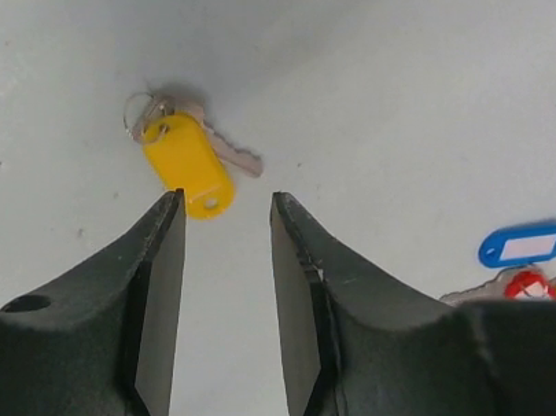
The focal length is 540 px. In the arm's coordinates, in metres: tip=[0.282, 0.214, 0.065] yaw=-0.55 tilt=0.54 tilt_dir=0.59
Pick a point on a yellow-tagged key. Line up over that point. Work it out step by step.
Yellow-tagged key: pixel (177, 147)
Going straight down, the gripper lands at: (200, 145)
Error right in the image ~ -0.007 m
Error up in the image ~ 0.000 m
Image right, in the arm's axes = (cos(yaw), sin(yaw)) = (cos(-0.55), sin(-0.55)) = (0.853, -0.523)
Image up, in the arm's axes = (-sin(yaw), cos(yaw)) = (0.523, 0.853)
Move = error right * image right + error up * image up = -0.007 * (0.853, -0.523) + 0.000 * (0.523, 0.853) = (-0.006, 0.004) m
Goal = tip + move = (0.282, 0.214) + (-0.006, 0.004) = (0.276, 0.218) m
Distance to move = sqrt((-0.006)**2 + 0.004**2) = 0.007 m
Lined up to begin with (within 0.02 m)? 0.007 < 0.02, so yes
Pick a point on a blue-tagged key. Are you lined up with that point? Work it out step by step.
Blue-tagged key: pixel (519, 246)
Going straight down, the gripper lands at: (200, 145)
Error right in the image ~ 0.157 m
Error up in the image ~ -0.077 m
Image right, in the arm's axes = (cos(yaw), sin(yaw)) = (cos(-0.55), sin(-0.55)) = (0.853, -0.523)
Image up, in the arm's axes = (-sin(yaw), cos(yaw)) = (0.523, 0.853)
Move = error right * image right + error up * image up = 0.157 * (0.853, -0.523) + (-0.077) * (0.523, 0.853) = (0.094, -0.148) m
Goal = tip + move = (0.282, 0.214) + (0.094, -0.148) = (0.376, 0.066) m
Distance to move = sqrt(0.094**2 + (-0.148)**2) = 0.175 m
Lined up (within 0.02 m)? 0.175 >= 0.02, so no
